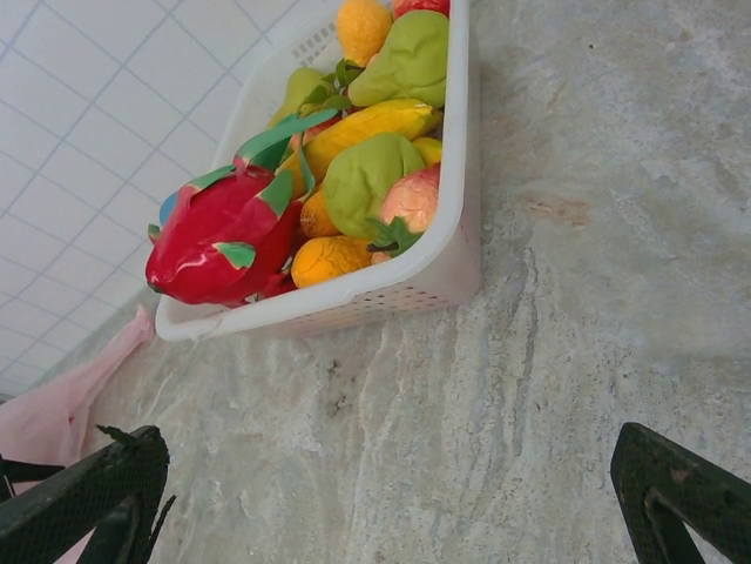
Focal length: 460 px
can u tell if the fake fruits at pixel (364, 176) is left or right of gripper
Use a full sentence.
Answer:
To center on the fake fruits at pixel (364, 176), the arm must translate left.
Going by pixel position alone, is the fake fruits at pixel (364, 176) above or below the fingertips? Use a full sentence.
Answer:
The fake fruits at pixel (364, 176) appears above the fingertips in the 2D image.
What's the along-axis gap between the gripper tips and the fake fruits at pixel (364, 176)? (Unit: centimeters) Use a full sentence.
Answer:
Counting only the direction the gripper points, the fake fruits at pixel (364, 176) is ahead of the jaw tips by 21.8 cm.
